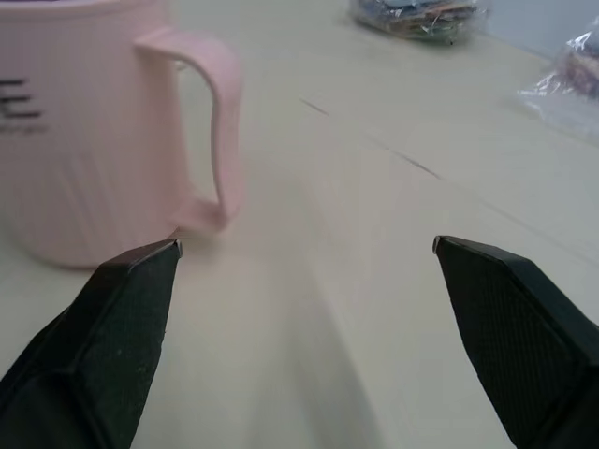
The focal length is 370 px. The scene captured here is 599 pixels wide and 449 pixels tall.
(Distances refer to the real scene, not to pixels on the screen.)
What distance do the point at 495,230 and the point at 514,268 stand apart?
0.590 ft

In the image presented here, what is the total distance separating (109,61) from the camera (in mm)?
116

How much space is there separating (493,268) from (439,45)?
51.3cm

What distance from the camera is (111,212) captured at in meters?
0.150

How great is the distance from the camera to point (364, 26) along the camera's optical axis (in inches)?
20.55

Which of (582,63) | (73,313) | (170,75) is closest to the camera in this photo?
(73,313)

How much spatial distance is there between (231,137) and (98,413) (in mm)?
117

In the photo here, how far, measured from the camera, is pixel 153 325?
0.079 meters

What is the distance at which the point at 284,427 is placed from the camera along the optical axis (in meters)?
0.132

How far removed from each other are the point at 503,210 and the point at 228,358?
0.204m

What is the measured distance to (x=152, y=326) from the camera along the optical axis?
3.10 inches

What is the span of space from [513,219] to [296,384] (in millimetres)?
186

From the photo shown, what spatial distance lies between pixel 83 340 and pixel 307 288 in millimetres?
128

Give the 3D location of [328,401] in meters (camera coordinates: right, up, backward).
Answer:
(0.013, -0.068, -0.141)

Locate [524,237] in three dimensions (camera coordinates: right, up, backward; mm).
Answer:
(144, -8, -229)

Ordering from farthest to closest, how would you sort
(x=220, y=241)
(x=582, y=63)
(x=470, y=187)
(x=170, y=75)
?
(x=582, y=63) → (x=470, y=187) → (x=220, y=241) → (x=170, y=75)

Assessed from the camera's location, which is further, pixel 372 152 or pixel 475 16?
pixel 475 16

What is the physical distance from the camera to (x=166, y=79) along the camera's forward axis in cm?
13.9

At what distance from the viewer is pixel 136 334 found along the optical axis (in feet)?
0.233

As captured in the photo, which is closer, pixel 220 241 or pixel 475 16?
pixel 220 241

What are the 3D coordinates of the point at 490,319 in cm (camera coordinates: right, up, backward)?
(4.1, -2.0, -7.5)

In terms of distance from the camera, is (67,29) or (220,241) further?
(220,241)

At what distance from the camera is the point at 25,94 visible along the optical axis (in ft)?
0.359
